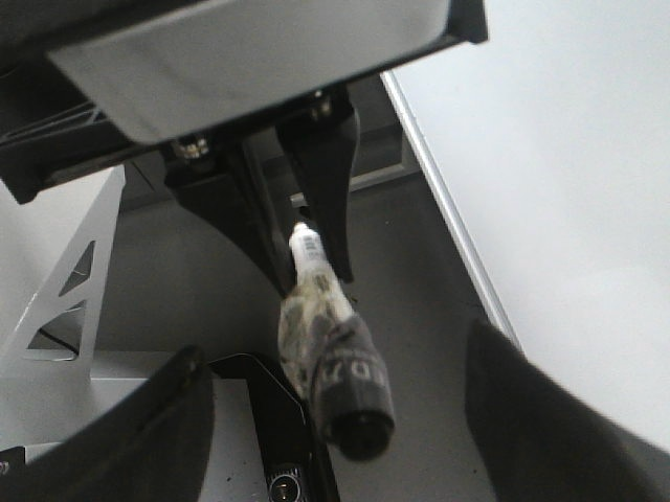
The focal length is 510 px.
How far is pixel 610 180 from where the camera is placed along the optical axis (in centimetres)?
32.6

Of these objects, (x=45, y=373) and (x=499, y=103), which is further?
(x=45, y=373)

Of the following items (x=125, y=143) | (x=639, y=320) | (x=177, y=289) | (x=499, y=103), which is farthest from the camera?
(x=177, y=289)

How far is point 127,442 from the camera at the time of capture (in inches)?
2.97

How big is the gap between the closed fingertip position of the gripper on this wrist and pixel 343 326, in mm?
27

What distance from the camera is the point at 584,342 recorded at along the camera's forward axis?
35.2cm

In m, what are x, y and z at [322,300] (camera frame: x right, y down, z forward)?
(-0.005, 0.019, 0.161)

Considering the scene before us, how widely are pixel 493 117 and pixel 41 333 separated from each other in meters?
0.488

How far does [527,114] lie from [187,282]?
0.922 meters

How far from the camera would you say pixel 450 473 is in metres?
0.921

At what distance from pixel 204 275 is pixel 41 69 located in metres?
0.933

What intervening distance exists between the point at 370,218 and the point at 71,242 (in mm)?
720

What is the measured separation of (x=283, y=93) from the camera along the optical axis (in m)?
0.082

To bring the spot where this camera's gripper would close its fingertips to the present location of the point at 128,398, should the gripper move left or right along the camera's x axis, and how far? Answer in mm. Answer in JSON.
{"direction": "left", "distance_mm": 36}

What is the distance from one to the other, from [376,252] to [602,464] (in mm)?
1019

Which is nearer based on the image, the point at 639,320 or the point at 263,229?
the point at 263,229

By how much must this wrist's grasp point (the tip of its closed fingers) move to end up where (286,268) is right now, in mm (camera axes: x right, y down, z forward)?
(-19, -22, 62)

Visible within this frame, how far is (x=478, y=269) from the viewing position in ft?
1.457

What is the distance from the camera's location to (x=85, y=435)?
0.257 ft

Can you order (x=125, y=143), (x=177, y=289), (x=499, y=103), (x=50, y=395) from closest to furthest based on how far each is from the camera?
(x=125, y=143), (x=499, y=103), (x=50, y=395), (x=177, y=289)

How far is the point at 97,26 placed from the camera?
0.065m

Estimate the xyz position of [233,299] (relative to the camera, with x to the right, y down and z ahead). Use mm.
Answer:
(-228, 129, 1112)

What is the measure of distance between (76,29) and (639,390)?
0.357 meters

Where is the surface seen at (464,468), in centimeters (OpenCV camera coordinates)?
(22.3, 40.6, 92.0)

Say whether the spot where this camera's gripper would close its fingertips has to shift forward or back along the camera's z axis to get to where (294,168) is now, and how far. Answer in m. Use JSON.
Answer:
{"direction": "forward", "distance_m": 0.041}

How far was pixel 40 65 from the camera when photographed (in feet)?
0.795

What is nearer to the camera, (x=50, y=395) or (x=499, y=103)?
(x=499, y=103)
